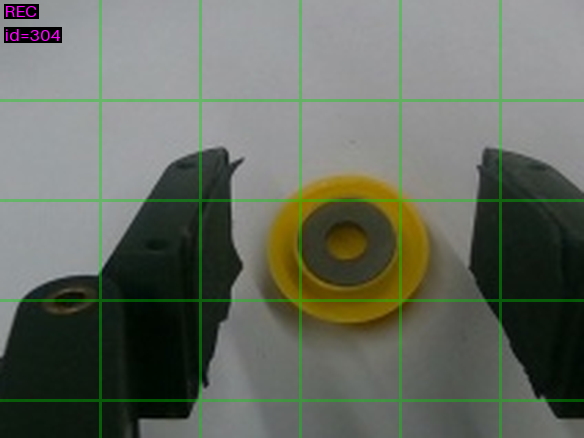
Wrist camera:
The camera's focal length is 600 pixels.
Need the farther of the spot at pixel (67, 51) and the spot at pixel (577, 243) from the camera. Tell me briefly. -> It would be the spot at pixel (67, 51).
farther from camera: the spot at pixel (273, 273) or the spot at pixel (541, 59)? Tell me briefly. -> Looks like the spot at pixel (541, 59).
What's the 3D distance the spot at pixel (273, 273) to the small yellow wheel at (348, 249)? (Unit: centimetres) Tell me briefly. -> Roughly 1.5 cm.
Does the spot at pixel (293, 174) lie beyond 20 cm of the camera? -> No.
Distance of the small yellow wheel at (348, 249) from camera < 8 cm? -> No.
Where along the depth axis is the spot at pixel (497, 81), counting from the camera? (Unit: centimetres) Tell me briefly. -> Maybe 13.2 cm.
